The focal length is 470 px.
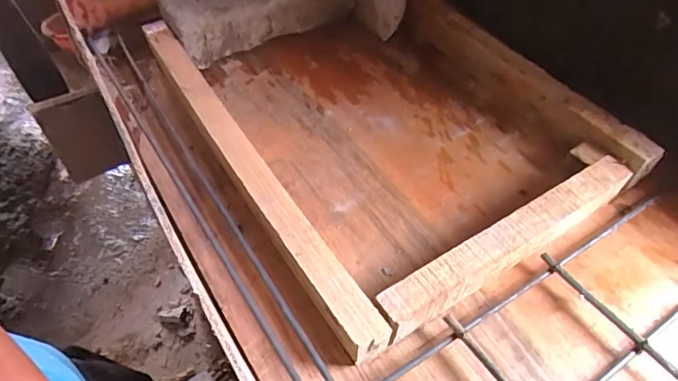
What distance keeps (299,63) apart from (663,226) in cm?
53.0

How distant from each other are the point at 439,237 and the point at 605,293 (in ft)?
0.592

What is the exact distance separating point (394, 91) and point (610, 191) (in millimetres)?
318

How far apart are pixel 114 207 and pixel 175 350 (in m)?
0.615

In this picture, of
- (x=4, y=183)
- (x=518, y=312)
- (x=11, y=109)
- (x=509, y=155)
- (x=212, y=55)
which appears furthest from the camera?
(x=11, y=109)

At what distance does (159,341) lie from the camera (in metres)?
1.334

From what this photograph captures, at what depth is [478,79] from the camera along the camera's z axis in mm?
699

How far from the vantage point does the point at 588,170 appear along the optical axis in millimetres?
510

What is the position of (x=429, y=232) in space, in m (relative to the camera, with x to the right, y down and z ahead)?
(0.102, 0.048, 0.525)

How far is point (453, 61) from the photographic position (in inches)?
27.80

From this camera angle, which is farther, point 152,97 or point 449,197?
point 152,97

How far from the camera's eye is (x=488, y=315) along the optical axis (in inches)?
17.92

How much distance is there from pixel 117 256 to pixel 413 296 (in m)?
1.382

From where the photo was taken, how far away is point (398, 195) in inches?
22.10

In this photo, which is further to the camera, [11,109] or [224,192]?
[11,109]

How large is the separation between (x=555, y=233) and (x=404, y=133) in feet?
0.744

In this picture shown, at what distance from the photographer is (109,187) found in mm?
1700

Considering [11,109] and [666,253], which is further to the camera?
[11,109]

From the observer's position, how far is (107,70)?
695mm

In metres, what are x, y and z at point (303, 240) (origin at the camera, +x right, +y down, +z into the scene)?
(-0.036, 0.050, 0.462)

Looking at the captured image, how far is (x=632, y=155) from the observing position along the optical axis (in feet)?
1.768

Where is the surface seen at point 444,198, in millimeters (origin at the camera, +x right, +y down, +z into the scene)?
(124, 9, 551)

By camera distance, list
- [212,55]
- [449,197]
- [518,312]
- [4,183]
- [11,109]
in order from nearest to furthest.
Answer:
[518,312], [449,197], [212,55], [4,183], [11,109]
